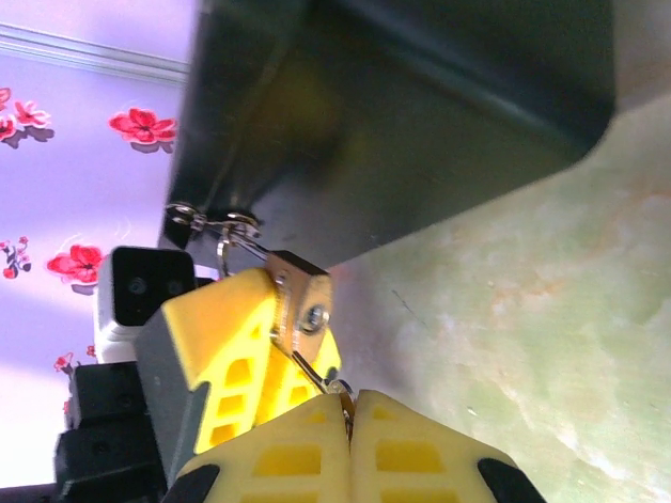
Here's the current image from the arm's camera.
Question: Give me the depth of the key at 314,372.
Answer: 13.7 centimetres.

Question: Find the distance between the key at 314,372 and the padlock at 300,300.
Answer: 3.0 centimetres.

Question: Estimate the camera's range to the spot at pixel 313,361.
Answer: 13.2 centimetres.

